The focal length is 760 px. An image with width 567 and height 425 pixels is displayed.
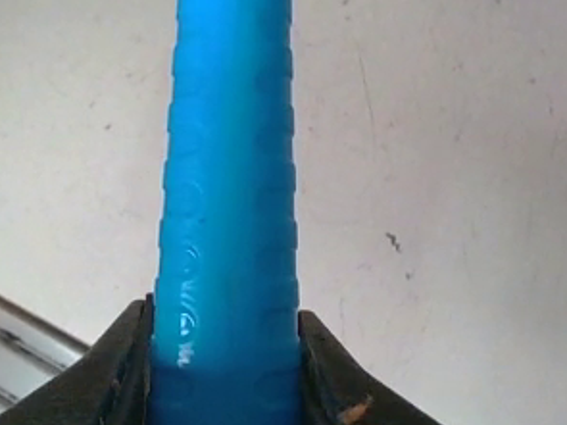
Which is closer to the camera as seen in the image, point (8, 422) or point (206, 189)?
point (8, 422)

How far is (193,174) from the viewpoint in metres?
0.113

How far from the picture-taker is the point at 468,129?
0.365m

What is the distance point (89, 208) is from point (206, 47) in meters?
0.322

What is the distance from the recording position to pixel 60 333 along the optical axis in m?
0.412

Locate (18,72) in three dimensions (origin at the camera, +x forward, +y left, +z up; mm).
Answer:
(460, 163, 86)

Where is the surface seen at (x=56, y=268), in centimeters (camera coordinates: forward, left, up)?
(42.2, 12.9, -3.2)

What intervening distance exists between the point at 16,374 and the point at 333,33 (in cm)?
25.4

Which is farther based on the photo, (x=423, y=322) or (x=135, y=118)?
(x=135, y=118)

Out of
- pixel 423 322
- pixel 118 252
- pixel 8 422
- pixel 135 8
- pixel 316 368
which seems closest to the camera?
pixel 8 422

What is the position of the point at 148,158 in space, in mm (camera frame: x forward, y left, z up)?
(418, 75, 30)

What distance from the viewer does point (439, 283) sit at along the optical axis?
354 millimetres

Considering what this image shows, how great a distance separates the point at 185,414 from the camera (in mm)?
102

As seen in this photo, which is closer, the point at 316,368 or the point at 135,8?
the point at 316,368

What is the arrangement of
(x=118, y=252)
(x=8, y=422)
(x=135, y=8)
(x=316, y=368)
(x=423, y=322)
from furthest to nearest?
(x=135, y=8) → (x=118, y=252) → (x=423, y=322) → (x=316, y=368) → (x=8, y=422)

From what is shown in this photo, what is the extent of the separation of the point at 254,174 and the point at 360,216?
0.263 meters

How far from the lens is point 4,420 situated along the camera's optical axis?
86 mm

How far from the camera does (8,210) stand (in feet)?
1.447

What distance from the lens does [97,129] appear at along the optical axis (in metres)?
0.432

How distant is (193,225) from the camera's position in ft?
0.362

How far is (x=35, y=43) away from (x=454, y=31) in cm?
25.0

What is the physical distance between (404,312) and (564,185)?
0.090m

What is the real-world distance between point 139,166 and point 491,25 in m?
0.195
